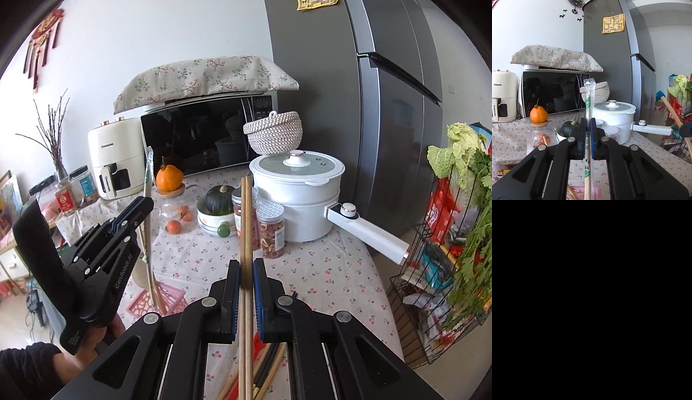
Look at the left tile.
Prompt: Is the wooden spoon at (140, 271) in excess of 50 centimetres from the lens? Write 1 for yes and 0 for no.
Response: 0

Prompt: Estimate how far from the lens the microwave at (206, 138) is. (in cm)
Response: 57.5

Prompt: Estimate the distance from the camera to the white pot at (300, 194). (in cm)
Response: 37.0

Prompt: From the camera's point of view, is the air fryer at (116, 161) or the long handle at (366, 230) farther away?
Response: air fryer

Prompt: Estimate the distance from the camera to the green squash at (220, 203). (in cm)
Response: 48.7

Prompt: Between the spot at pixel (278, 151) and the spot at pixel (382, 331), which is further from where the shot was taken?
Response: spot at pixel (278, 151)

Prompt: How far is it from the wooden spoon at (140, 271) over to the microwave at (206, 138) in cm?
Response: 47.1

Prompt: How much distance separates the camera from the spot at pixel (225, 118) in cm?
Response: 56.0

